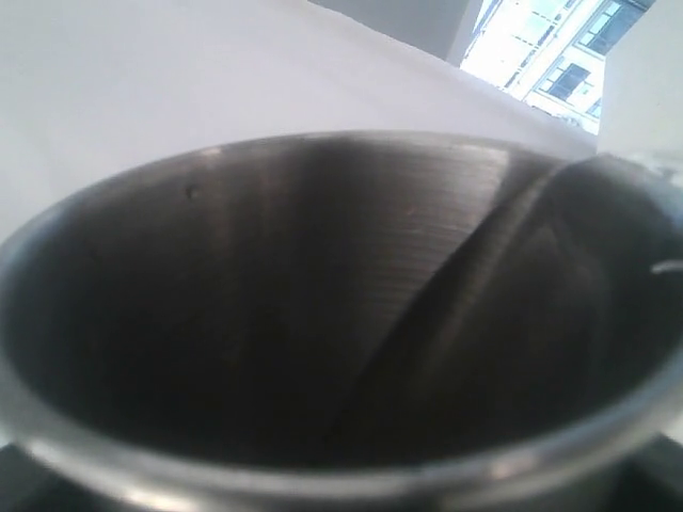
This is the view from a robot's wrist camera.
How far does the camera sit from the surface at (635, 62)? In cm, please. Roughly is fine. It's roughly 62 centimetres from the lens.
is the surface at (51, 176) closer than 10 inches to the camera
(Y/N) N
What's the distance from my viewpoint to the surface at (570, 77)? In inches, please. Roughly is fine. I'd estimate 95 inches.
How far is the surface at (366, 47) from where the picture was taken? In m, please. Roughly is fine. The depth is 0.57 metres.
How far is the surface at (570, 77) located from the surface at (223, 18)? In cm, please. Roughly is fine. I'd say 227 centimetres.
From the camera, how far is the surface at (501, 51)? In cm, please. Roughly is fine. 248 centimetres, roughly.
